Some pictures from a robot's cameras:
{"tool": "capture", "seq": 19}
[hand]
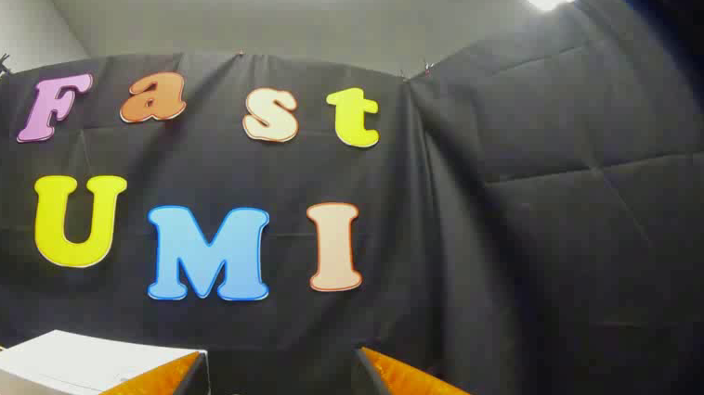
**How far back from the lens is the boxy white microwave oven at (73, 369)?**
25.2 centimetres.

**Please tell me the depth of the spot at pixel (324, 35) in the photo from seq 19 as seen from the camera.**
193.5 centimetres.

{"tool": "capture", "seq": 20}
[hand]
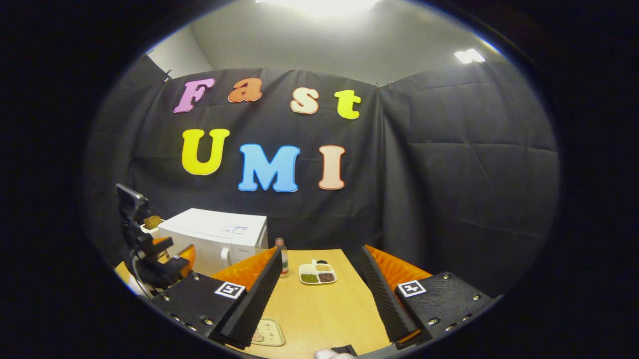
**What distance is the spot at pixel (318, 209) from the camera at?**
96.3 centimetres.

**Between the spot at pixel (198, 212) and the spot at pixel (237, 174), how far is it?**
33.7 centimetres.

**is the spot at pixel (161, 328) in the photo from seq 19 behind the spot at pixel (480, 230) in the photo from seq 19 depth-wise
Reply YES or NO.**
NO.

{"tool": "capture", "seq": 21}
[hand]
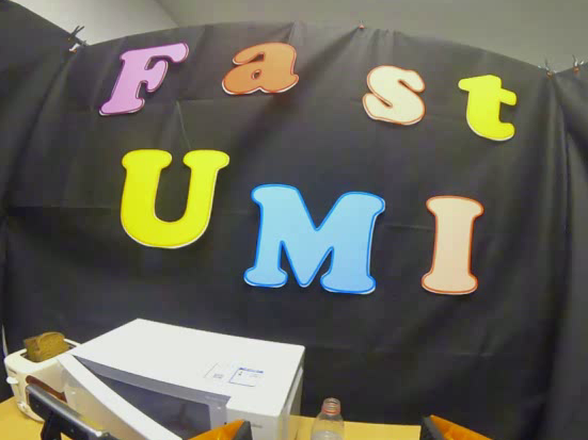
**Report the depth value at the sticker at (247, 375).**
51.6 centimetres.

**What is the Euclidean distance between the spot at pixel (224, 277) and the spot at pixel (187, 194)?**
28.6 centimetres.

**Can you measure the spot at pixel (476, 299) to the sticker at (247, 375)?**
66.9 centimetres.

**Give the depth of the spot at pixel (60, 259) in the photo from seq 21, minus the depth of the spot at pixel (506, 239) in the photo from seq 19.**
15.8 centimetres.

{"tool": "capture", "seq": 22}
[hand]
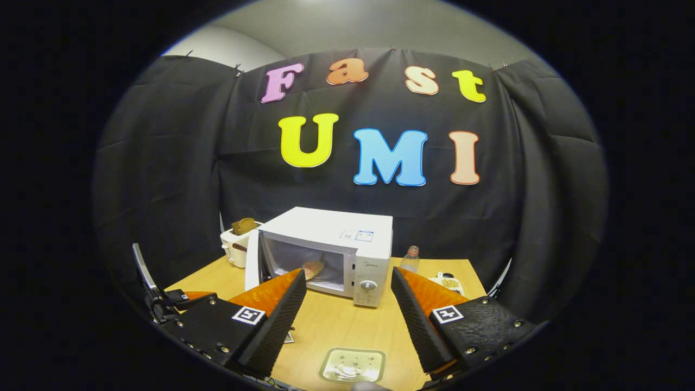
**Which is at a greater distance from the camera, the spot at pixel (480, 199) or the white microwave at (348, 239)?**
The spot at pixel (480, 199).

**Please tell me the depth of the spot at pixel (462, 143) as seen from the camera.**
69.1 centimetres.

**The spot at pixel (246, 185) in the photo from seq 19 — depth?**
85.3 centimetres.

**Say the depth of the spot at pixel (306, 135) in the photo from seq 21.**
94.4 centimetres.

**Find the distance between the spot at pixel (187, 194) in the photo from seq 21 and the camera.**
94.2 centimetres.

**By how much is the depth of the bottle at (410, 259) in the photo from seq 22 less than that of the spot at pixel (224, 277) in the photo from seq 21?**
43.1 centimetres.

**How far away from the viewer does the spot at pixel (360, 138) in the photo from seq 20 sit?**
101.8 centimetres.

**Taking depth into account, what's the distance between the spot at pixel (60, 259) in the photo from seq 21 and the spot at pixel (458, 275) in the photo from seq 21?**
122.3 centimetres.

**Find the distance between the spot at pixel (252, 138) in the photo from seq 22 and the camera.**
88.6 centimetres.

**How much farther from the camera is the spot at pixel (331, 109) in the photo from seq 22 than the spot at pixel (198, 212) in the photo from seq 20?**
18.4 centimetres.

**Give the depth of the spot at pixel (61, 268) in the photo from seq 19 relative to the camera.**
53.0 centimetres.

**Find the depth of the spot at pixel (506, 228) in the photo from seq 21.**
85.0 centimetres.

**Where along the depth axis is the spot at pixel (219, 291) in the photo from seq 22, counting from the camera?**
42.3 centimetres.

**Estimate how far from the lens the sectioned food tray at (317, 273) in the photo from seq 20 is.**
58.6 centimetres.

